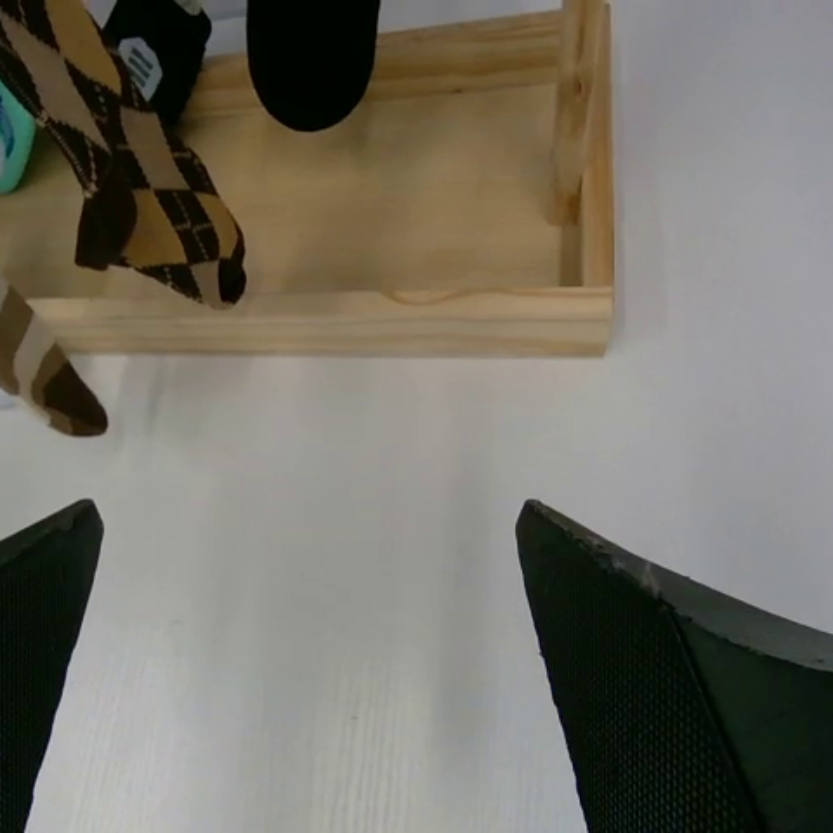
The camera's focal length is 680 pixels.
How far across, left or right, is the diamond-patterned sock @ (136, 169) from the jaws (centimetres)? No need to be exact. Return JSON. Count left as positive.
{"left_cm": 7}
how far is the diamond-patterned sock @ (136, 169) in front of gripper along the direction its pointing
(in centimetres) No need to be exact. Return JSON.
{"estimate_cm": 17}
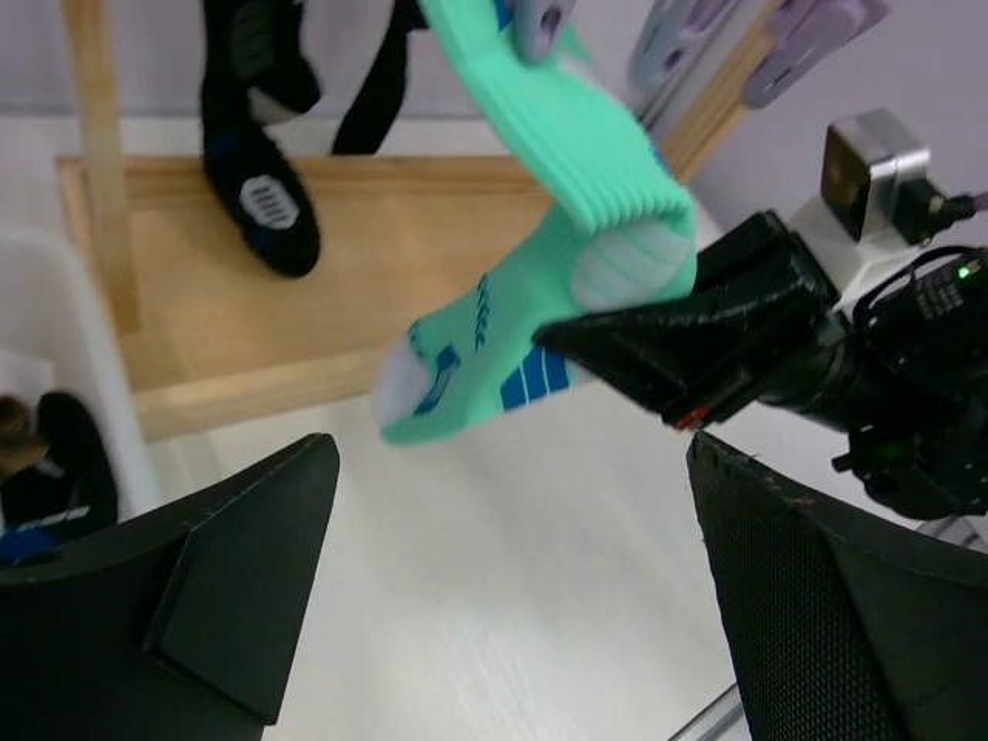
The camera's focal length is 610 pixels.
How far across, left or right, is the clipped mint sock @ (468, 363) from the jaws (centimetres)? No need to be exact. Return JSON. Count left as positive.
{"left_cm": 2}
how far is the clipped mint sock @ (468, 363) in front of gripper along the direction its pointing
(in centimetres) No need to be exact. Return JSON.
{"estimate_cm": 12}
